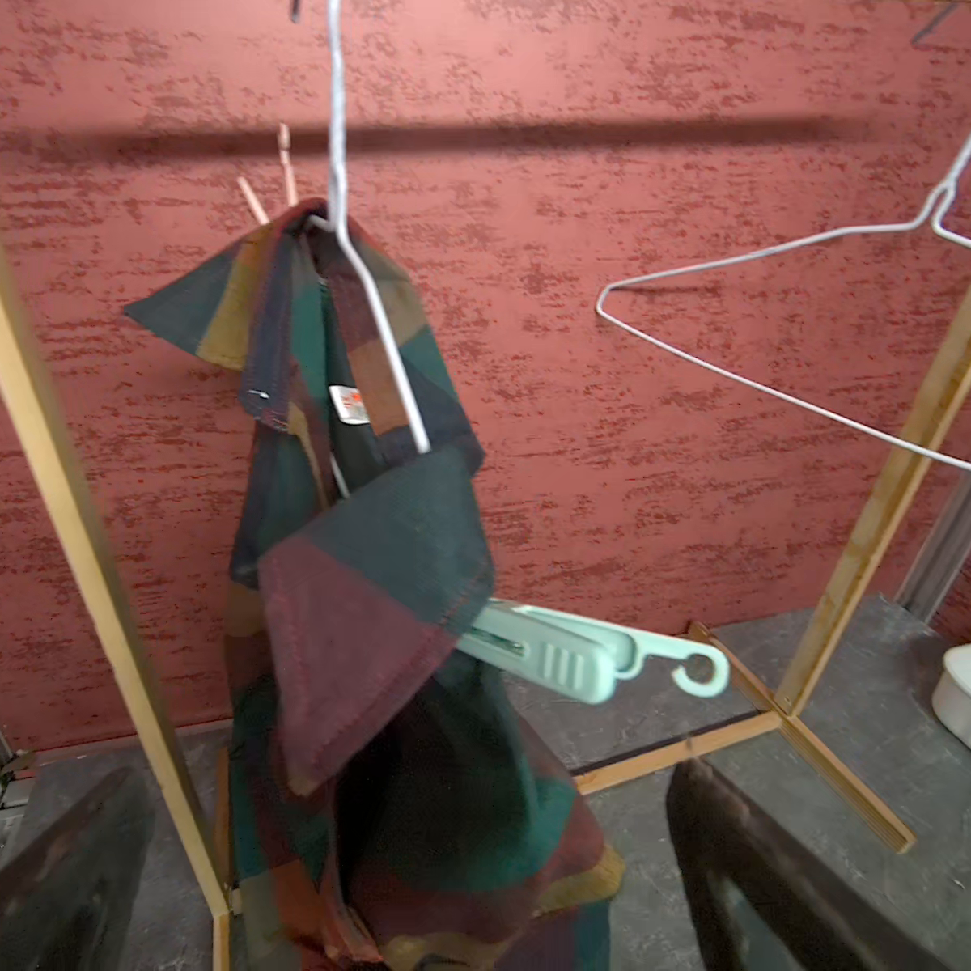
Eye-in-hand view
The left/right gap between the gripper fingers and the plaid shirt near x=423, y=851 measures 0.2 in right.
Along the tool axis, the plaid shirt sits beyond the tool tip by 2.0 in.
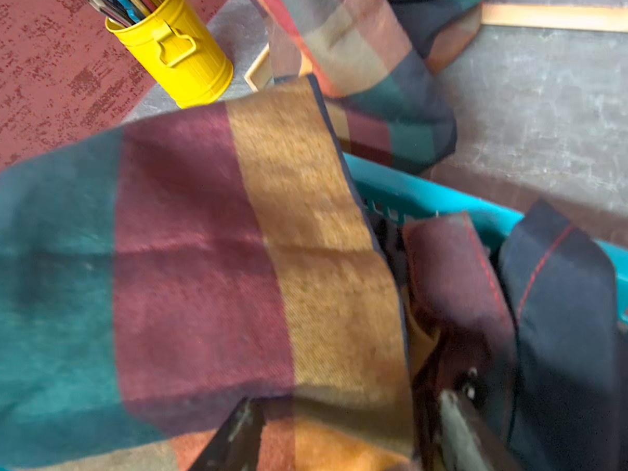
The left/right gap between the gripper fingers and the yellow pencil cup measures 8.0 in left.
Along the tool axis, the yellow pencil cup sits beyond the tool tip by 14.4 in.
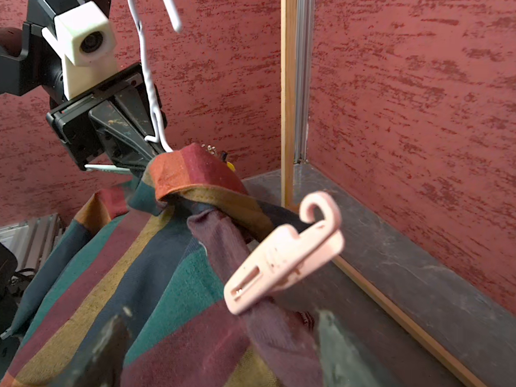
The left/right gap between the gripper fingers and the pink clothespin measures 0.9 in right.
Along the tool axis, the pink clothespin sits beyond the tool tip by 0.7 in.
